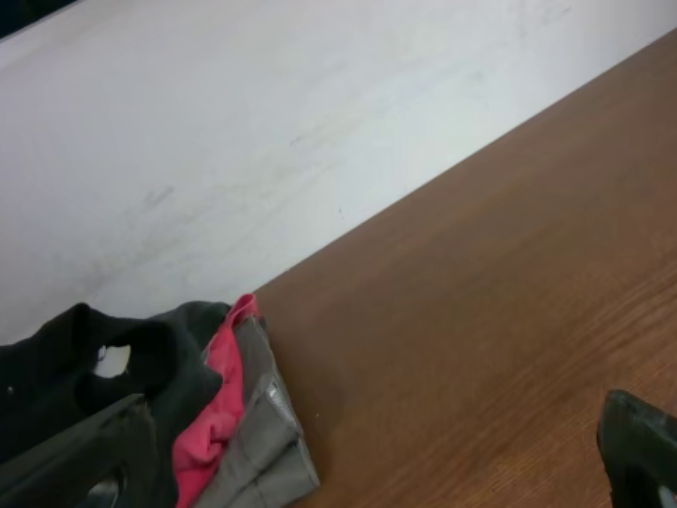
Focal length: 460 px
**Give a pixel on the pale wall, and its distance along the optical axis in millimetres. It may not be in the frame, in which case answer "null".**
[281, 127], 587 mm

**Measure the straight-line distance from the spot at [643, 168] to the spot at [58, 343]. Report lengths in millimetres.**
556 mm

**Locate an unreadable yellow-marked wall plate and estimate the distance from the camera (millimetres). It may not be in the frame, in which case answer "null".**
null

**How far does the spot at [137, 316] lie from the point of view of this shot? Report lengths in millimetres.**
612 mm

